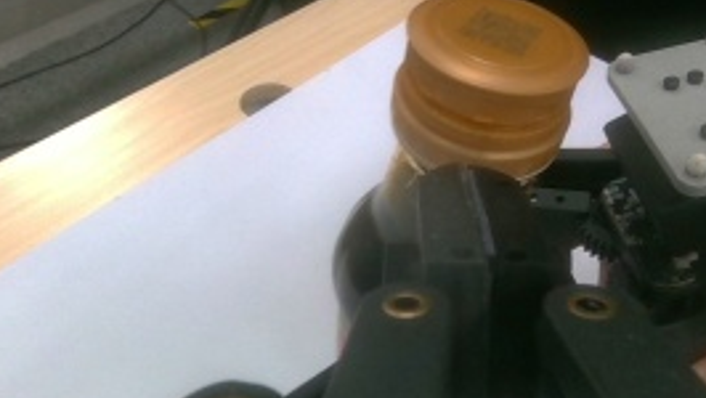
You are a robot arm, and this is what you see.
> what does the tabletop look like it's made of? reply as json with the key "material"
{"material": "wood"}
> How far is the cap at <494, 80> from where the picture was taken? Report lengths in meters. Roughly is fine.
0.11
> The spot at pixel <691, 274> to the cap at <494, 80>, how far? Report lengths in meters. Roughly is fine.
0.11
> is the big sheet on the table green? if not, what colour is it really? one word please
white
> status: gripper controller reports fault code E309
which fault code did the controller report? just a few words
fault code E309
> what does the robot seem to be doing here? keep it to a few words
gripping a bottle
> Depth of the spot at pixel <662, 264> from the viewer? Report lengths in meters. Roughly is fine.
0.17
